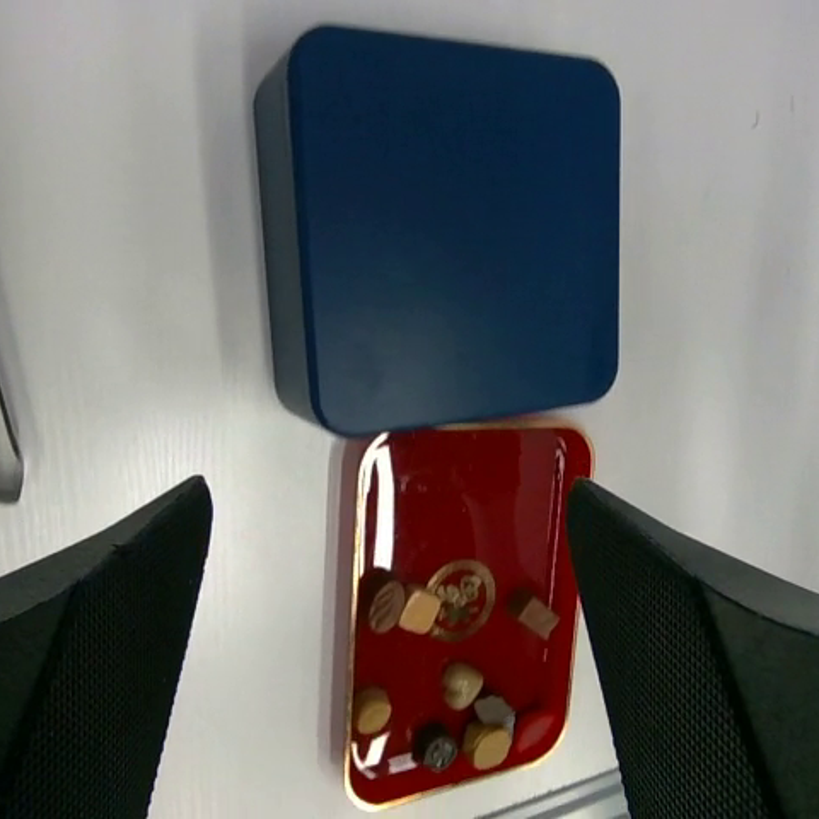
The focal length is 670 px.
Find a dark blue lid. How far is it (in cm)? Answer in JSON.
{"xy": [456, 162], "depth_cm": 31.9}
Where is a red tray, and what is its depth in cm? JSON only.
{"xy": [447, 499], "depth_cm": 41.8}
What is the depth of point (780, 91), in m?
0.50
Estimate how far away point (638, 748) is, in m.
0.11
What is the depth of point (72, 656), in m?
0.09
